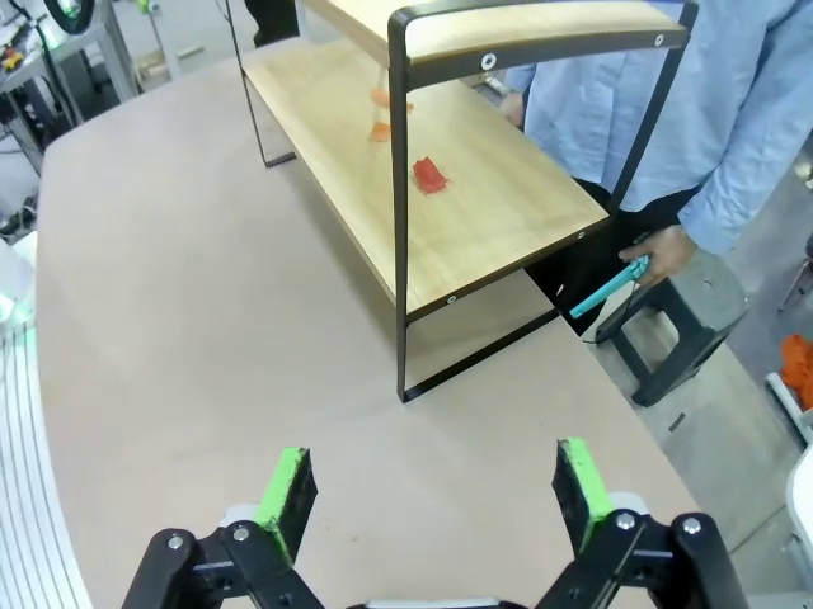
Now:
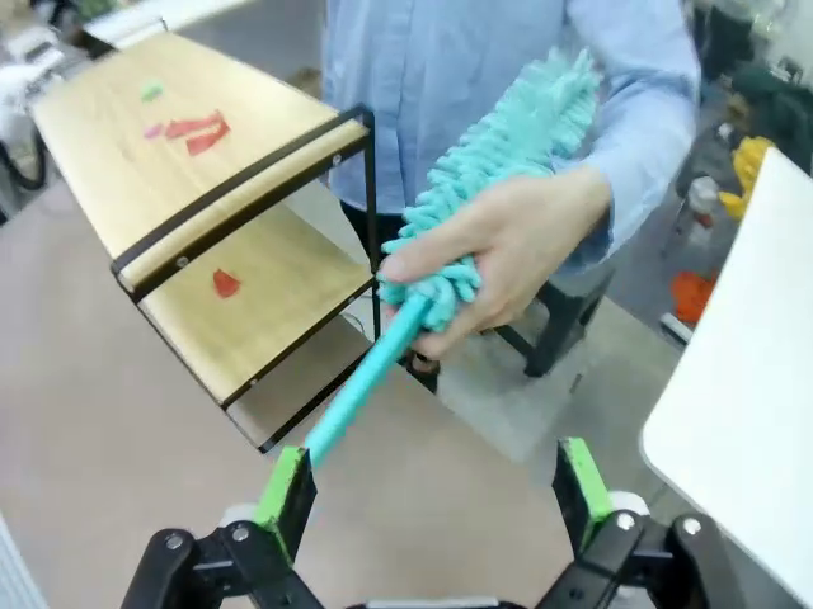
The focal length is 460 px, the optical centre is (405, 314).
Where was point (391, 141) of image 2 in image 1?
[605, 101]
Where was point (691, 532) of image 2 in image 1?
on the gripper
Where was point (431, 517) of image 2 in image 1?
hidden
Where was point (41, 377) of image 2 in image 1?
[137, 257]
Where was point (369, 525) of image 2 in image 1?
[514, 518]
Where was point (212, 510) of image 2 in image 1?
[321, 458]
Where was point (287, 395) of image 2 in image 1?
[446, 341]
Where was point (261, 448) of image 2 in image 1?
[404, 394]
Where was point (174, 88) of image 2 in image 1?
out of view
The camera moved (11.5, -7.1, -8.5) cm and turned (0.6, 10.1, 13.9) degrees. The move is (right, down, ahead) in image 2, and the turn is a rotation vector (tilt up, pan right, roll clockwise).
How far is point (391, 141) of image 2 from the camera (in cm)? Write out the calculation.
Same point in image 1: (605, 101)
Lens distortion: too large to triangulate
Depth by eye ~ 63.9 cm
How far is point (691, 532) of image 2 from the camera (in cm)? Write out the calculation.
Same point in image 1: it moves with the camera, so can't triangulate
Depth by eye ~ 8.1 cm
